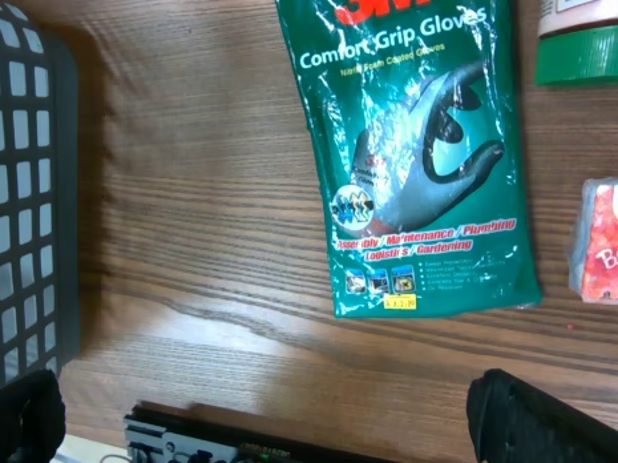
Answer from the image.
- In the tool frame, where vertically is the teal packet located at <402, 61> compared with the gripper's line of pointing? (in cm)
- up 5.4 centimetres
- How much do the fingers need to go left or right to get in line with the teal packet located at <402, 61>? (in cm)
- right 8.2 centimetres
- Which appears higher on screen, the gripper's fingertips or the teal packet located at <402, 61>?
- the teal packet located at <402, 61>
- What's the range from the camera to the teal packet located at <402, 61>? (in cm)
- 26.8 centimetres
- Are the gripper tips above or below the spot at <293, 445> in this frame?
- above
